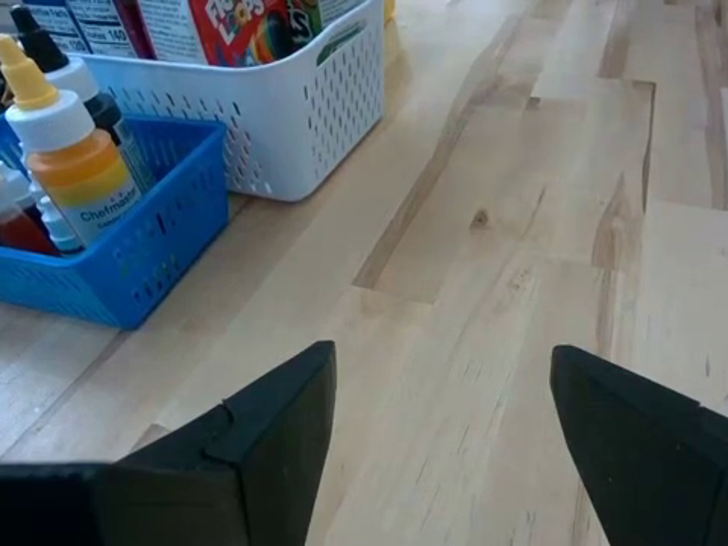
camera image wise should i go up or down to be aiming at the squeeze bottle at <73, 161>
Reply in plain English.
Move the hand up.

Give me the side offset to the squeeze bottle at <73, 161>, measured from the fingertips. Reply in plain English.
For the squeeze bottle at <73, 161>: 14.6cm left.

How far is the blue bin at <103, 287> from where the fingertips are? Reply in plain English.
About 16.7cm straight-line.

how far left-right is the white ribbed cap at <50, 128> relative to the hand
Reply in plain English.
Something like 14.9cm left.

How much does the wrist need to advance for the fingertips to be even with the white ribbed cap at <50, 128>? Reply in plain English.
Estimated 10.4cm.

if the hand moves 4cm straight ahead, does it still fall short of the squeeze bottle at <73, 161>
True or false?
true

How far should the fingers shift up or down, in the wrist frame, to be in line with the white ribbed cap at <50, 128>? Reply in plain English.
Offset is 4.5cm up.

